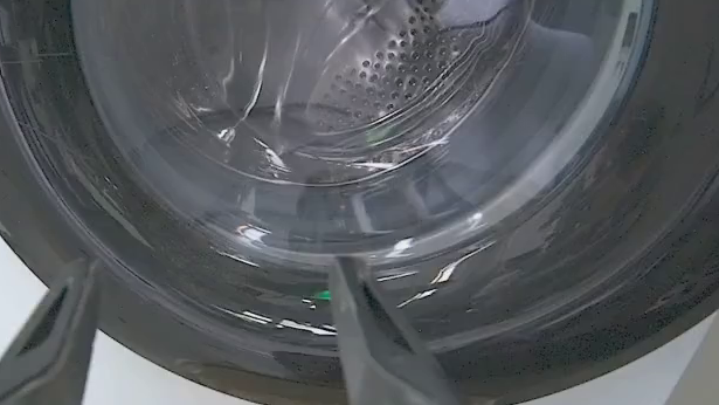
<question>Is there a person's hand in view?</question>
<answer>No, there isn't.</answer>
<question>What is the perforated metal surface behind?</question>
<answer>The clear, round glass.</answer>
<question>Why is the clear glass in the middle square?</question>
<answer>It's round, not square.</answer>
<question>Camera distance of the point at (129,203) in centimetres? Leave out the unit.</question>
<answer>36.7</answer>
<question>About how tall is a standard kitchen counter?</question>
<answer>A standard kitchen counter is about 90 centimetres tall.</answer>
